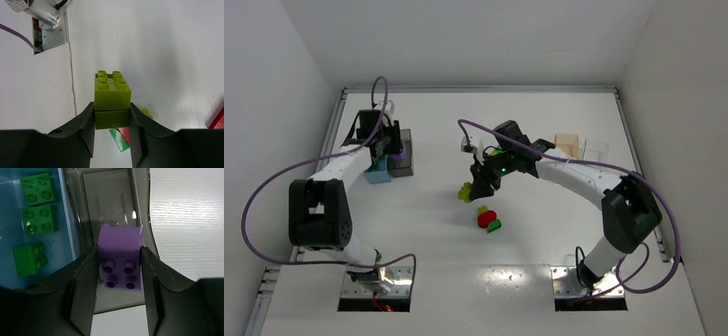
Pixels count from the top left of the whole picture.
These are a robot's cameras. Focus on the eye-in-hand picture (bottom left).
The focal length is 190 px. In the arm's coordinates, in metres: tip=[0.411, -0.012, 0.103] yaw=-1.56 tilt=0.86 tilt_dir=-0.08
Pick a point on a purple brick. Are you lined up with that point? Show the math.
Purple brick: pixel (120, 260)
Where the gripper would land if lowered straight down: (119, 249)
Gap right in the picture ≈ -0.001 m
Gap up in the picture ≈ -0.005 m
Picture right, in the arm's axes = (cos(yaw), sin(yaw)) = (cos(-1.56), sin(-1.56)) = (0.011, -1.000)
Picture up, in the arm's axes = (-sin(yaw), cos(yaw)) = (1.000, 0.011)
Move = gap right × picture right + gap up × picture up = -0.001 × (0.011, -1.000) + (-0.005) × (1.000, 0.011) = (-0.005, 0.001) m
Target = tip + move = (0.411, -0.012) + (-0.005, 0.001) = (0.406, -0.011) m
Distance to move = √((-0.005)² + 0.001²) = 0.005 m
Lined up (within 0.02 m)? 0.005 < 0.02, so yes
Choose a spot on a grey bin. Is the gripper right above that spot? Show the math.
Grey bin: pixel (110, 188)
Where the gripper would land if lowered straight down: (119, 249)
Gap right in the picture ≈ -0.006 m
Gap up in the picture ≈ 0.066 m
Picture right, in the arm's axes = (cos(yaw), sin(yaw)) = (cos(-1.56), sin(-1.56)) = (0.011, -1.000)
Picture up, in the arm's axes = (-sin(yaw), cos(yaw)) = (1.000, 0.011)
Move = gap right × picture right + gap up × picture up = -0.006 × (0.011, -1.000) + 0.066 × (1.000, 0.011) = (0.066, 0.007) m
Target = tip + move = (0.411, -0.012) + (0.066, 0.007) = (0.477, -0.005) m
Distance to move = √(0.066² + 0.007²) = 0.066 m
Lined up (within 0.02 m)? 0.066 ≥ 0.02, so no
